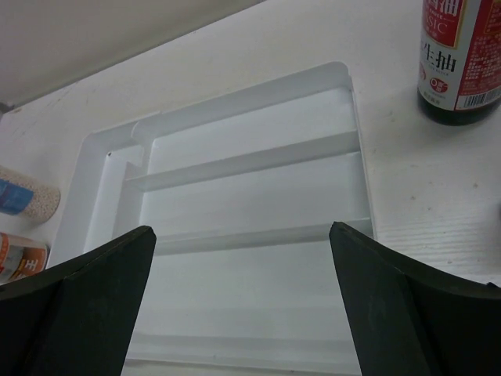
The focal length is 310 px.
Q: Left or right of the claw is the red-label bottle? Format: JSON
A: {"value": "right"}
Q: Determine the axial distance between the fingertips and the red-label bottle. (Unit: mm) Format: JSON
A: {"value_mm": 115}
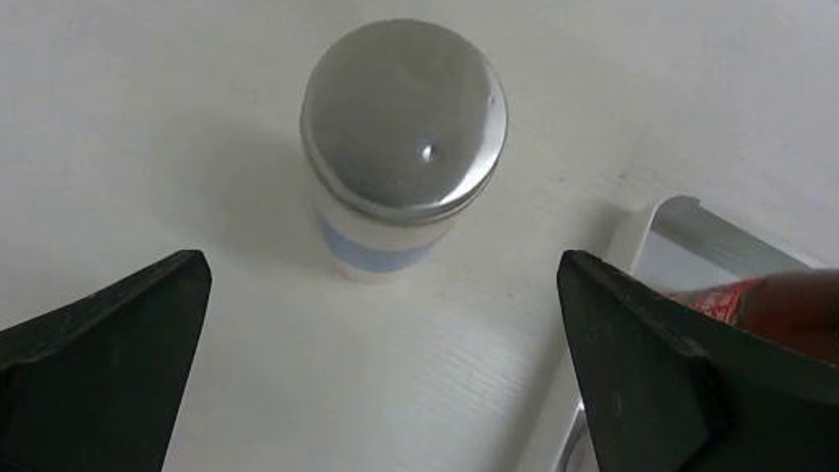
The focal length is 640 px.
Q: Determine the axial distance between the fingertips and the shaker. (Unit: mm) Format: JSON
A: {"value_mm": 47}
